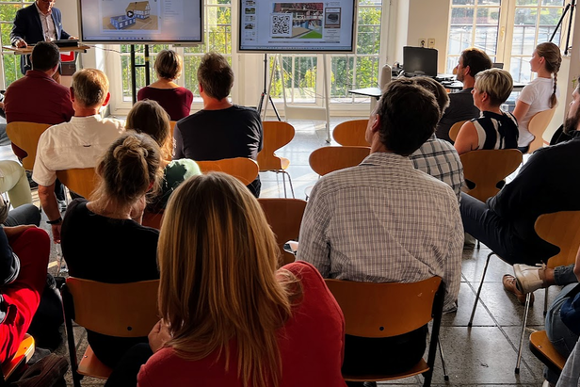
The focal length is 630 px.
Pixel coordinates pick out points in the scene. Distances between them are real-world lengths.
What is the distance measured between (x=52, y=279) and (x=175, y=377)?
181 centimetres

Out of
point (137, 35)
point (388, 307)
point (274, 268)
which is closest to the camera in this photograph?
point (274, 268)

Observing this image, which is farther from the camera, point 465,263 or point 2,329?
point 465,263

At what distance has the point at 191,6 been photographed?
6301 millimetres

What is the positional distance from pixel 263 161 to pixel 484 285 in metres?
1.60

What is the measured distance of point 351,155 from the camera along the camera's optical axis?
12.1 feet

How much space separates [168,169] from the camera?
267 centimetres

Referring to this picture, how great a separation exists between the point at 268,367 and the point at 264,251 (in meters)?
0.23

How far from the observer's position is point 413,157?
9.58 feet

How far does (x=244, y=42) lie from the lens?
6.62 meters

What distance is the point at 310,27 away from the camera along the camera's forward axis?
21.5 feet

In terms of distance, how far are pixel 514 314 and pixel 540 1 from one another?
19.5 feet

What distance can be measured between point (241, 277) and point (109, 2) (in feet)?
18.3

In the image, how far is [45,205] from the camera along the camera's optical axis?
137 inches

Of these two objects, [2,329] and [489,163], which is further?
[489,163]

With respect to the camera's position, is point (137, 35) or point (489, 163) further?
point (137, 35)

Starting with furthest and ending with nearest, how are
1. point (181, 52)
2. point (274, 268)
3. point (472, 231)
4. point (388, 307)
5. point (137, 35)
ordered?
point (181, 52), point (137, 35), point (472, 231), point (388, 307), point (274, 268)

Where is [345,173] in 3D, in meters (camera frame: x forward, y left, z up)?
(2.02, -0.18, 0.06)

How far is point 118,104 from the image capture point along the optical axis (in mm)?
8123

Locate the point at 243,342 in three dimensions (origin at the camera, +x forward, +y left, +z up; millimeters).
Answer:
(1270, 94, -297)

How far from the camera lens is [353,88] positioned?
27.4 feet

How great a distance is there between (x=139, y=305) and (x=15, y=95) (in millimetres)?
2865

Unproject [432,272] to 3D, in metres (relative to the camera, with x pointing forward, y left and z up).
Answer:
(2.10, -0.47, -0.26)
